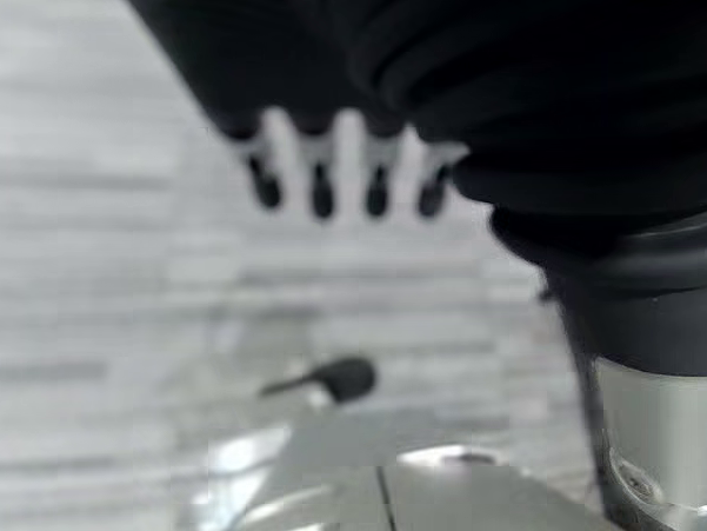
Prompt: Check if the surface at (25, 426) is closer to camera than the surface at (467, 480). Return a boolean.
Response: False

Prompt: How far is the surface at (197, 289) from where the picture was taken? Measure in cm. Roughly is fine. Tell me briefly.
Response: Approximately 57 cm.

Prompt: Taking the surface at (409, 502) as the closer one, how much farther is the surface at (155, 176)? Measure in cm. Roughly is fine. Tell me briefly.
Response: Close to 43 cm.

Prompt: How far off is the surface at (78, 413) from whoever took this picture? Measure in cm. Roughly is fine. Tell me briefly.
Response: It's 51 cm away.

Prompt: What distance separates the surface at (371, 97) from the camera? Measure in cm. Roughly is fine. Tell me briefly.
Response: It's 10 cm away.

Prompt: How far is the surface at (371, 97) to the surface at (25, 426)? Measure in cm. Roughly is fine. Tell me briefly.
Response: ~65 cm

